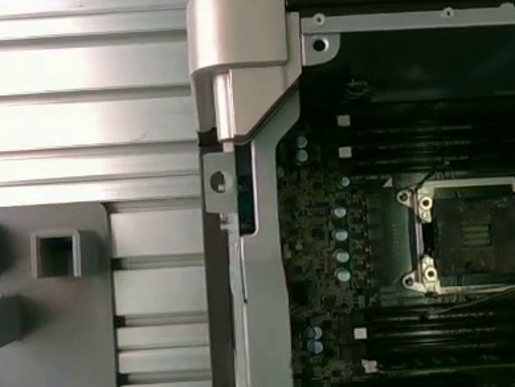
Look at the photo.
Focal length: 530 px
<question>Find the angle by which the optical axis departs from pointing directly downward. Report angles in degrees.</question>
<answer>8 deg</answer>
